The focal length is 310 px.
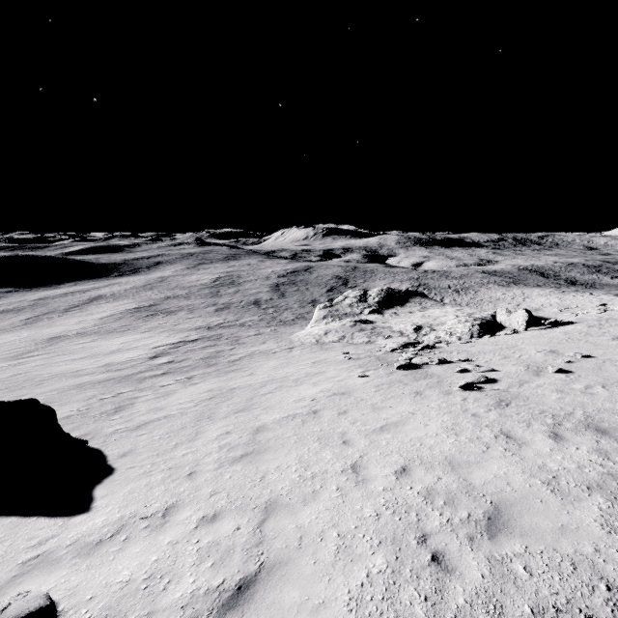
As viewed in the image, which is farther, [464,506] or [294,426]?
[294,426]

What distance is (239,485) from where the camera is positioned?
714 cm

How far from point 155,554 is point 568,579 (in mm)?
6147

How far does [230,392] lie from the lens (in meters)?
15.4

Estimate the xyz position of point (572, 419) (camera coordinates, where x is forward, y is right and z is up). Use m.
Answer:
(8.41, 7.17, -3.01)

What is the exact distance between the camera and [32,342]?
41875 mm

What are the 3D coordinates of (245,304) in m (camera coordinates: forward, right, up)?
(61.56, -12.60, 0.87)

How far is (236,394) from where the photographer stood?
1495 centimetres

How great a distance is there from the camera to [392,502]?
5.86 m

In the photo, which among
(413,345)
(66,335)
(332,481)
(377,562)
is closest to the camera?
(377,562)

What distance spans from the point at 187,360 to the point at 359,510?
22145 mm

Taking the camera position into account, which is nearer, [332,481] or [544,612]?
[544,612]

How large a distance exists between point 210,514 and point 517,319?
2831cm

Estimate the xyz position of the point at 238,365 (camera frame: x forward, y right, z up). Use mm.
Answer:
(22172, -5093, -4053)

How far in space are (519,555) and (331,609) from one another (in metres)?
2.80

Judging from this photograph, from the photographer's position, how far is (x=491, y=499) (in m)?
5.65

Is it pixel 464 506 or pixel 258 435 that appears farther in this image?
pixel 258 435

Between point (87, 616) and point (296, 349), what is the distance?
934 inches

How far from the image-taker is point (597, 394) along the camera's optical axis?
9.91m

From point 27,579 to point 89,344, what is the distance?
37465mm

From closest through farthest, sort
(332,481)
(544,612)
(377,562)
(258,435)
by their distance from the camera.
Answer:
(544,612), (377,562), (332,481), (258,435)

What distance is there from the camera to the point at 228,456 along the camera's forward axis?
8648 millimetres

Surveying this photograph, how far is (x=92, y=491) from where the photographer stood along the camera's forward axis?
7590mm
